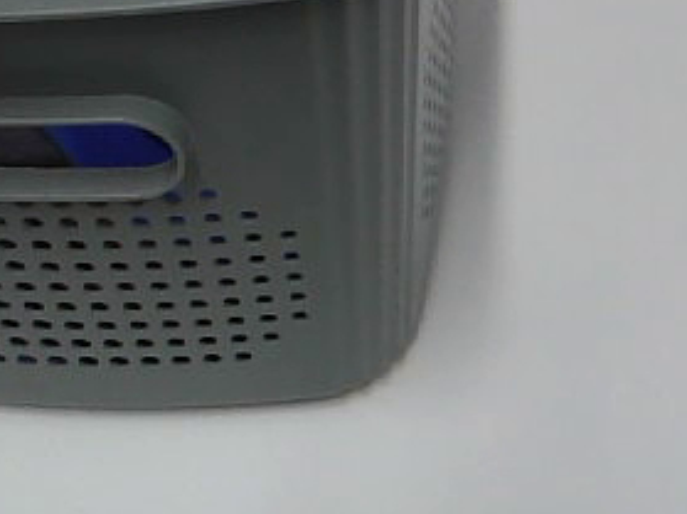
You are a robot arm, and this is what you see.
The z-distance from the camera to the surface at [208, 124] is 31.5 cm.
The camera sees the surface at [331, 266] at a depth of 36.9 cm.
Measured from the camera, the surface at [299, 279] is 37.1 cm away.
